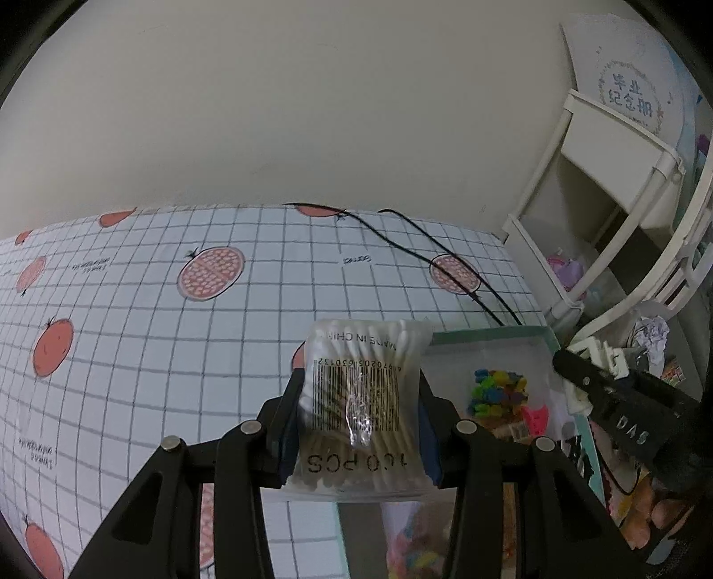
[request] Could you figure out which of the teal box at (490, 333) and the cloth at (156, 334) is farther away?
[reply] the teal box
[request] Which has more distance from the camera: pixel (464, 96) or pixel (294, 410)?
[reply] pixel (464, 96)
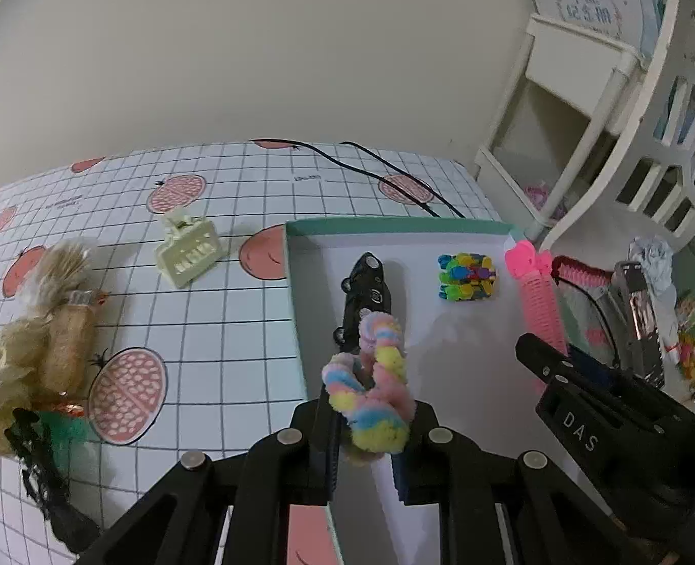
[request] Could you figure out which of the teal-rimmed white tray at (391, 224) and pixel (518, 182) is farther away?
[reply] pixel (518, 182)
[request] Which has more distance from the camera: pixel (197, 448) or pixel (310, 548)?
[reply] pixel (197, 448)
